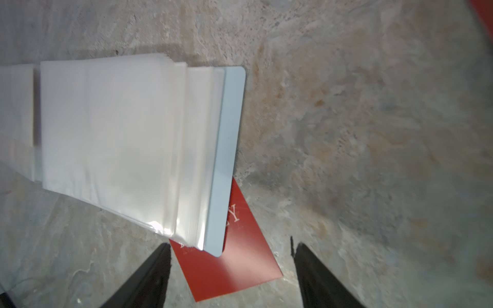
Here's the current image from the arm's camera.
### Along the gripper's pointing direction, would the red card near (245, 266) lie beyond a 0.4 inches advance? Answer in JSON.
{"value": true}

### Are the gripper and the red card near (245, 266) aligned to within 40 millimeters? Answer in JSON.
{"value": false}

